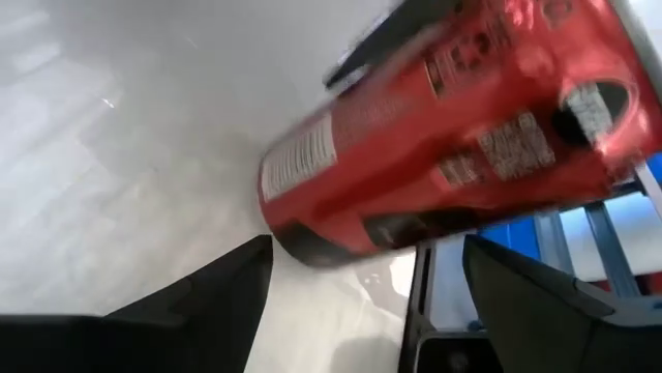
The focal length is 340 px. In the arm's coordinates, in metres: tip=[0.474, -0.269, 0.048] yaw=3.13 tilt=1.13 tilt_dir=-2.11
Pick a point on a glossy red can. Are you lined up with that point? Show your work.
Glossy red can: pixel (445, 135)
Spot straight below the gripper: (277, 277)
Error right in the picture ~ -0.012 m (measured parallel to the ground, though from here the point appears right of the landing spot)
Error up in the picture ~ 0.018 m
Picture right, in the arm's axes = (cos(yaw), sin(yaw)) = (cos(3.13), sin(3.13)) = (-1.000, 0.012)
Picture up, in the arm's axes = (-sin(yaw), cos(yaw)) = (-0.012, -1.000)
Move = error right * picture right + error up * picture up = -0.012 * (-1.000, 0.012) + 0.018 * (-0.012, -1.000) = (0.012, -0.018) m
Target = tip + move = (0.474, -0.269) + (0.012, -0.018) = (0.486, -0.287) m
Length of the move = sqrt(0.012**2 + (-0.018)**2) = 0.022 m
Lined up (within 0.02 m)? 0.022 >= 0.02, so no
